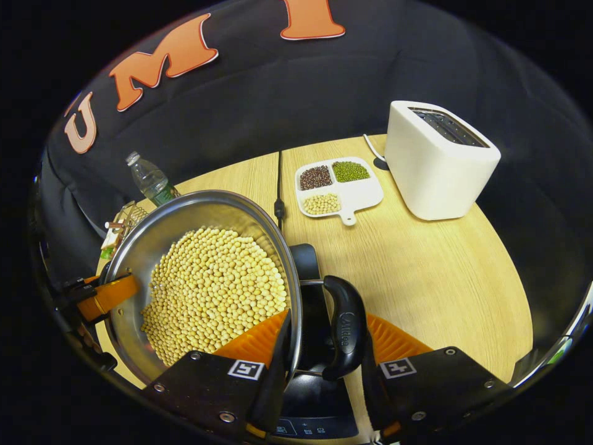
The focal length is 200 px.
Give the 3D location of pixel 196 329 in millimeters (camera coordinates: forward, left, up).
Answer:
(167, 114, -129)

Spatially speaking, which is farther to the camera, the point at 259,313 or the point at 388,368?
the point at 259,313

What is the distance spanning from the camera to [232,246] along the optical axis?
0.723 ft

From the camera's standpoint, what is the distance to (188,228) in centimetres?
23.4

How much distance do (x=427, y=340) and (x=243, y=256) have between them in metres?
0.252

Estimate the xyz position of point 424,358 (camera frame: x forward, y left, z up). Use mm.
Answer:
(53, -54, -69)

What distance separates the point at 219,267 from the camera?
0.679 ft

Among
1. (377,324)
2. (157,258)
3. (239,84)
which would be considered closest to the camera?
(377,324)

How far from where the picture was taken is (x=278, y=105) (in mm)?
443

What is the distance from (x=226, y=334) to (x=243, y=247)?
0.360 ft

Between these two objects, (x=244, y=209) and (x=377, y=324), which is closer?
(x=377, y=324)

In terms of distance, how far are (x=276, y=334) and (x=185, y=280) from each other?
0.158m

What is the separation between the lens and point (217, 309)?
178 mm

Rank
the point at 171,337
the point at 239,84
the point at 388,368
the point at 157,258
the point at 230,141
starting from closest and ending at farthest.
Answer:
the point at 388,368 < the point at 171,337 < the point at 157,258 < the point at 239,84 < the point at 230,141

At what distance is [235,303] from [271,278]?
0.162ft

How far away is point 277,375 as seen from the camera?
0.067 meters

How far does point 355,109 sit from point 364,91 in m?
0.072

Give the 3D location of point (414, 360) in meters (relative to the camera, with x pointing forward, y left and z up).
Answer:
(0.055, -0.049, -0.070)

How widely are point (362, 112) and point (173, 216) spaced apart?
0.534 meters

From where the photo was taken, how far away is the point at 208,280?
0.198 m

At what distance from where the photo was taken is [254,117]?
474 millimetres

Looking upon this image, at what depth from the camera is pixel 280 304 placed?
0.542 feet

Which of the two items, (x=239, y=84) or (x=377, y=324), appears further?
(x=239, y=84)
